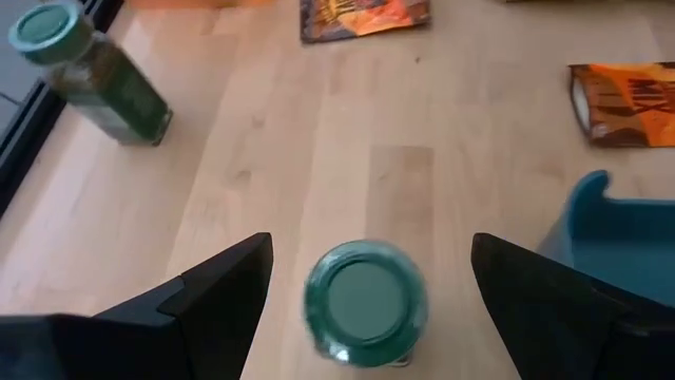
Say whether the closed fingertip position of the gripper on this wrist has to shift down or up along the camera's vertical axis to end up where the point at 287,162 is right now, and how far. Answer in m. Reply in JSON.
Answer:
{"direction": "up", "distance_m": 0.044}

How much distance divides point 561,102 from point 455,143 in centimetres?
9.5

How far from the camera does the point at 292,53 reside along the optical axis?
32.7 cm

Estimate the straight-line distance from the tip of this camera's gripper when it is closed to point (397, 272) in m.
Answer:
0.021

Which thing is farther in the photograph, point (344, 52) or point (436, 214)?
point (344, 52)

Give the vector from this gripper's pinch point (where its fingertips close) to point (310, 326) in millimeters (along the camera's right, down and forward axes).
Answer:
(-20, 28, 10)

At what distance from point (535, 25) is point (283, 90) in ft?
0.782

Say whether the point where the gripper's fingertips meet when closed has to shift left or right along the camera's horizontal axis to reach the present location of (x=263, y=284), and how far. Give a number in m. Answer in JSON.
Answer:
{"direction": "left", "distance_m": 0.032}

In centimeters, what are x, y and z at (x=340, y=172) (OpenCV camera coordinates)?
(0.0, -1.6, 26.6)

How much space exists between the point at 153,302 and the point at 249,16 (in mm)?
363

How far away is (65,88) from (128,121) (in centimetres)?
4.3

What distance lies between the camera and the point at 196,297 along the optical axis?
6.4cm

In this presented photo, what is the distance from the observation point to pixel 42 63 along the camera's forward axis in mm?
213

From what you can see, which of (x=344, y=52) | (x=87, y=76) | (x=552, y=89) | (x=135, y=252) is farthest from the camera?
(x=344, y=52)

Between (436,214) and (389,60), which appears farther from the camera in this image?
(389,60)

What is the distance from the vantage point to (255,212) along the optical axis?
25.9 cm

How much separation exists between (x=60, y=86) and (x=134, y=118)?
48 mm

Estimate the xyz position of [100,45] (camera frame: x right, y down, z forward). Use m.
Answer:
(-0.162, -0.099, 0.228)

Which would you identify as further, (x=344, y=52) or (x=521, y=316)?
(x=344, y=52)

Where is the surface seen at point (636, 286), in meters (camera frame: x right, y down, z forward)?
(0.182, 0.057, 0.208)

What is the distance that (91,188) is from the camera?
28.2 centimetres

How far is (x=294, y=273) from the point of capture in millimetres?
236

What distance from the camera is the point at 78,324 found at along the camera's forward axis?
38 mm

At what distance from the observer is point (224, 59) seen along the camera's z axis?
333mm

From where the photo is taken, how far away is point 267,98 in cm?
30.6

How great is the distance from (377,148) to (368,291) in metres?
0.167

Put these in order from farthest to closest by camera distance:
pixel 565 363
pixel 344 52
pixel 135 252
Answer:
pixel 344 52 > pixel 135 252 > pixel 565 363
